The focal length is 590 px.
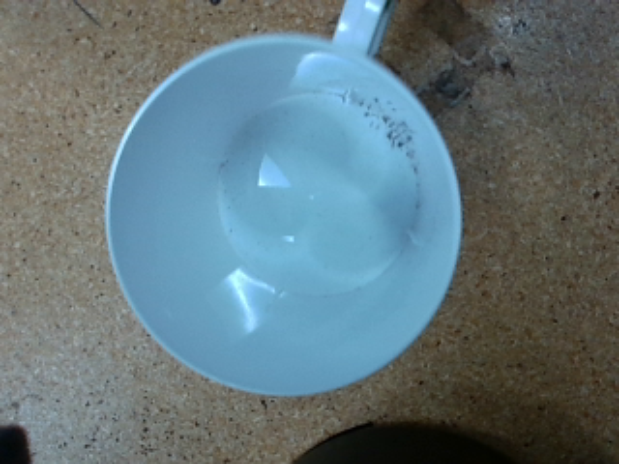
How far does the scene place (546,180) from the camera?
0.632ft

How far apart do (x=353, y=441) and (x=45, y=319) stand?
11.9cm

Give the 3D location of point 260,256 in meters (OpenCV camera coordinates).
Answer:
(-0.020, 0.008, 0.195)

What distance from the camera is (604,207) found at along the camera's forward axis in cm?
19.2

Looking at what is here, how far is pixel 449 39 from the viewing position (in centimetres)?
19.0

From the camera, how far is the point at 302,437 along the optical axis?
8.38 inches

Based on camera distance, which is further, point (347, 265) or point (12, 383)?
point (12, 383)

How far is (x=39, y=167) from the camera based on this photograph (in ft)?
0.689

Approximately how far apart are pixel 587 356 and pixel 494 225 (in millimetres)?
54

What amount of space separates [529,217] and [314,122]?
0.077 meters

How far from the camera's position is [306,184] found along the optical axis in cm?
19.2

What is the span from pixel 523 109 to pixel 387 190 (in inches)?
1.99

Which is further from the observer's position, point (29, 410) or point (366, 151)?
point (29, 410)

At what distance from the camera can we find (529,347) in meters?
0.200

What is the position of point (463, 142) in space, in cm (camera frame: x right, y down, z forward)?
(4.7, -2.9, 19.4)

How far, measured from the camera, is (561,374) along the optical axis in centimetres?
20.0

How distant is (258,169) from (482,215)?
7.6cm

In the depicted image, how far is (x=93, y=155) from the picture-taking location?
0.207 m

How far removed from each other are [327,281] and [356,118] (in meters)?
0.053

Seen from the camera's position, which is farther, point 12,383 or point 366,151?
point 12,383

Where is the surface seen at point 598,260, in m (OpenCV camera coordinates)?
(0.091, 0.009, 0.194)
